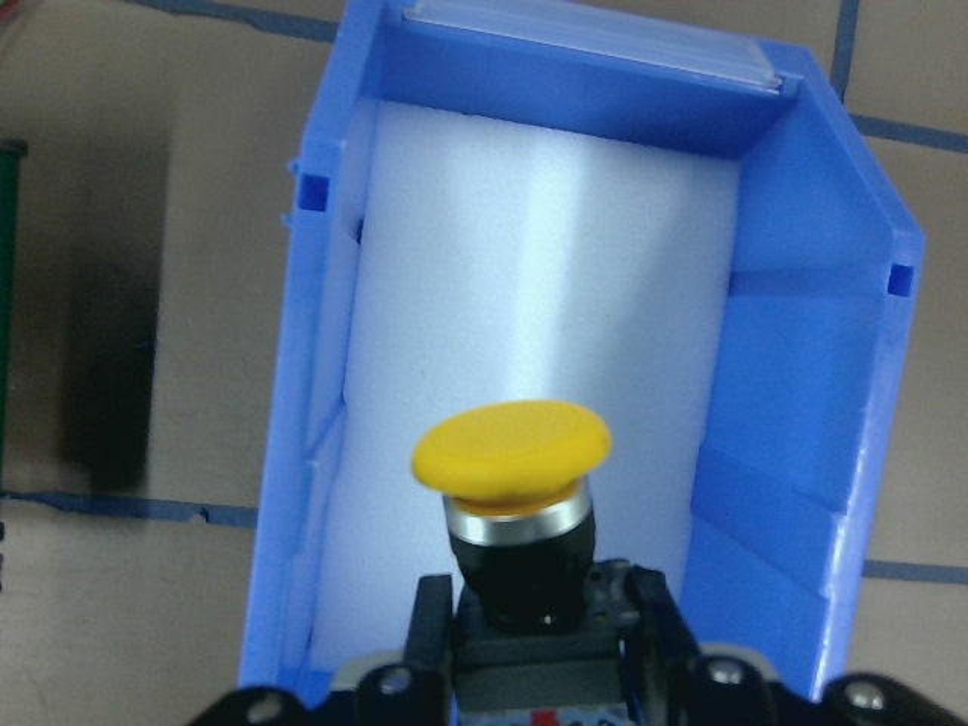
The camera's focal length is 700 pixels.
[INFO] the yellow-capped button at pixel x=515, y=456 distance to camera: 14.2 centimeters
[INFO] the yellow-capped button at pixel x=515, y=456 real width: 4.2 centimeters
